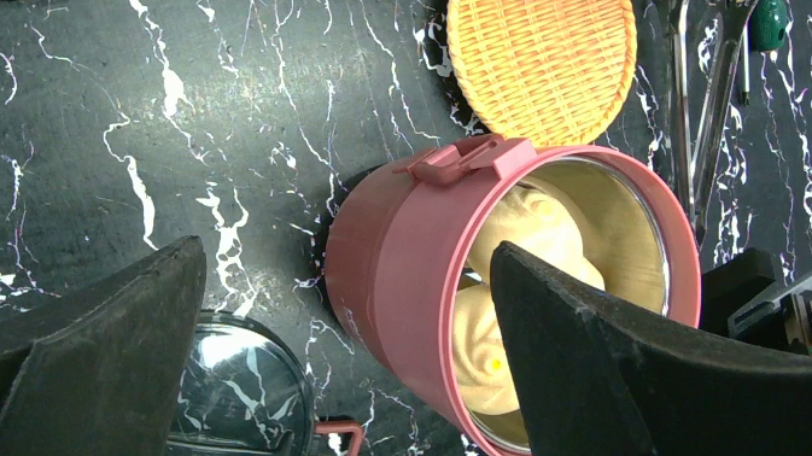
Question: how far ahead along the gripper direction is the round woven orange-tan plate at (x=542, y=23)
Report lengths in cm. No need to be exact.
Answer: Approx. 27 cm.

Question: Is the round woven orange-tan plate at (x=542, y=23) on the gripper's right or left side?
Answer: Right.

